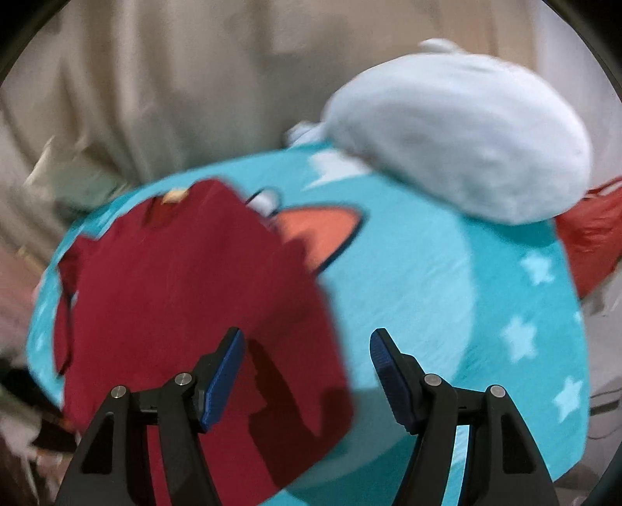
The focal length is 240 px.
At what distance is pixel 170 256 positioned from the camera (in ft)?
0.885

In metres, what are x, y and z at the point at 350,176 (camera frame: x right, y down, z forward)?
(0.059, -0.124, 0.305)

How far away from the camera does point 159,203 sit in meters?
0.363

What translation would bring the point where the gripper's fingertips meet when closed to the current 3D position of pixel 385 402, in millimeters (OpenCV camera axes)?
(60, 69, 31)

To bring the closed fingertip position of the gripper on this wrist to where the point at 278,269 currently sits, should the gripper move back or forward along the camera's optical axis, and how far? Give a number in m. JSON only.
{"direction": "forward", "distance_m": 0.098}

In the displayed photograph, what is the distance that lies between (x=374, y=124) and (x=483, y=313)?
0.750ft

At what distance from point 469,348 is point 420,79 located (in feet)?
0.870

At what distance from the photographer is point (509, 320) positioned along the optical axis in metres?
0.165

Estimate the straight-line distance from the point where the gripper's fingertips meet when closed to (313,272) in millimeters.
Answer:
110

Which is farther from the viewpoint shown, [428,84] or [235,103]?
[235,103]

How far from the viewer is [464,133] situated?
16.5cm

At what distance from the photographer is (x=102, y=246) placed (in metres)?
0.333

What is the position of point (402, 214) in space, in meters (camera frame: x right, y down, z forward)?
(0.106, -0.059, 0.245)

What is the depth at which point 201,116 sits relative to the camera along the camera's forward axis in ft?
1.141

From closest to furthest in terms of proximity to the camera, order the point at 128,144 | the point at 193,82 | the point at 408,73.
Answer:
the point at 408,73 → the point at 193,82 → the point at 128,144

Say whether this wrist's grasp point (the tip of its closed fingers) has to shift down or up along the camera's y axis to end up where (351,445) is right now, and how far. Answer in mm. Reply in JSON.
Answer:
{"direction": "down", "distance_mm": 100}

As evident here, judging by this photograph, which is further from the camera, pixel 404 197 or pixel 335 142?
pixel 335 142

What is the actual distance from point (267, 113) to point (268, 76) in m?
0.075

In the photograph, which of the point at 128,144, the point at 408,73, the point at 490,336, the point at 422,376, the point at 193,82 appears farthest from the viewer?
the point at 128,144

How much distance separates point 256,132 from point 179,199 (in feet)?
0.618

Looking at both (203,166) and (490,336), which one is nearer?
(490,336)

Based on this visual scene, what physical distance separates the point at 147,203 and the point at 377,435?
0.491 metres

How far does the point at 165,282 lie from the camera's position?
249 millimetres

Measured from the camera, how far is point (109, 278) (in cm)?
27.9

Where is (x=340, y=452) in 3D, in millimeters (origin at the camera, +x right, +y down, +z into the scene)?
(26, 142, 144)

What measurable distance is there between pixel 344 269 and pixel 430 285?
84 millimetres

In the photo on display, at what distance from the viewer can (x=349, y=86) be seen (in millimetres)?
259
